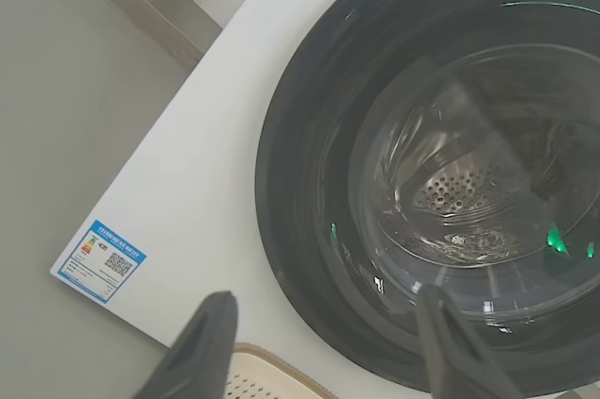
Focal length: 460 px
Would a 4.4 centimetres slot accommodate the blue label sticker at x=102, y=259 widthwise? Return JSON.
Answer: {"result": false}
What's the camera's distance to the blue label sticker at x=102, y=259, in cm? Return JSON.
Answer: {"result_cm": 54}
